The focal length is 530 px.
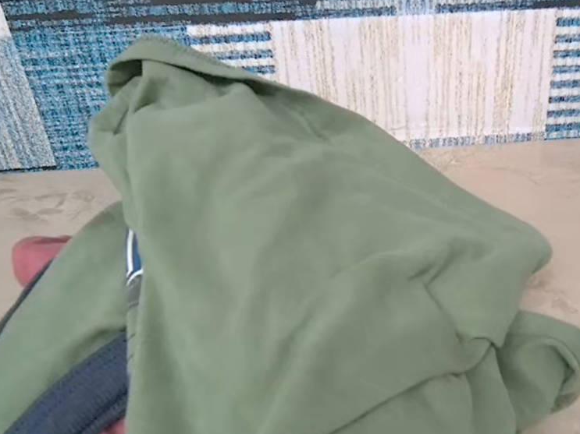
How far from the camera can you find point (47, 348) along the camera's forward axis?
8.11 inches

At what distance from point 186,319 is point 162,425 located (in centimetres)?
2.9

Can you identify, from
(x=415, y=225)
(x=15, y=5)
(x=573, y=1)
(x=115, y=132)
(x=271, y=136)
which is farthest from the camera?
(x=15, y=5)

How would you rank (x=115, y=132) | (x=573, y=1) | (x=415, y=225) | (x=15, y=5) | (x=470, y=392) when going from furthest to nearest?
(x=15, y=5)
(x=573, y=1)
(x=115, y=132)
(x=415, y=225)
(x=470, y=392)

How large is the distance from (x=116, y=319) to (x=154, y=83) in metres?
0.12

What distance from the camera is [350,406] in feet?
0.50

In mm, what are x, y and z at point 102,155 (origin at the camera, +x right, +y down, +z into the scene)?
(-78, -26, 256)

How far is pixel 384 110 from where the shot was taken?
1.613 feet

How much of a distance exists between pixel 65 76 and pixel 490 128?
0.38 metres

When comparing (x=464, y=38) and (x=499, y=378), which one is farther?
(x=464, y=38)

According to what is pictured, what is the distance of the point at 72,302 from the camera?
22.2 cm

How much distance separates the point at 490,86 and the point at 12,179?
42.7 centimetres

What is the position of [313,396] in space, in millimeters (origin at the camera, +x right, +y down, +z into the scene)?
(8, 48, 153)

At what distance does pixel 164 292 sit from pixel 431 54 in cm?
36.0

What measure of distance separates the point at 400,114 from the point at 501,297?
31.1cm

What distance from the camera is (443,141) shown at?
0.50 metres

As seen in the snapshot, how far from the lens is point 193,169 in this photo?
0.715 ft

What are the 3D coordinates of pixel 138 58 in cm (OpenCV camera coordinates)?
(-7.3, -7.6, 29.1)

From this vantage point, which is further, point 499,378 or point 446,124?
point 446,124

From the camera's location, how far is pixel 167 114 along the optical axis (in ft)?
0.82

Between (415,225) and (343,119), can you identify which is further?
(343,119)

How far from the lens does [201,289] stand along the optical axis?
7.16 inches

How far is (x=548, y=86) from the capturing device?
18.14 inches
